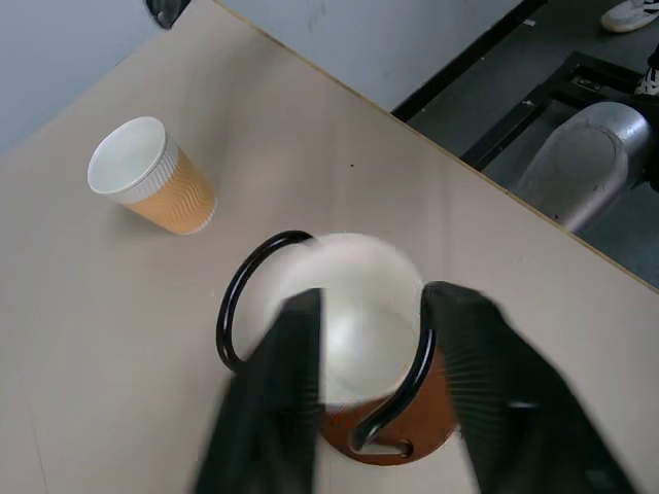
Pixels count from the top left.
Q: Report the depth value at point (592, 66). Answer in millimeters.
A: Around 972 mm
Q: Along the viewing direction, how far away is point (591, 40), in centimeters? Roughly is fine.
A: Around 105 cm
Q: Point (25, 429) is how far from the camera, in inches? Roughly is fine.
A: Around 12 in
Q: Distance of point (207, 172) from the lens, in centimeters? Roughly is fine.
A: Around 37 cm
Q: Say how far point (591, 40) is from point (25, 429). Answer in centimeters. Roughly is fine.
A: Around 137 cm
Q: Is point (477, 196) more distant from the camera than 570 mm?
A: No
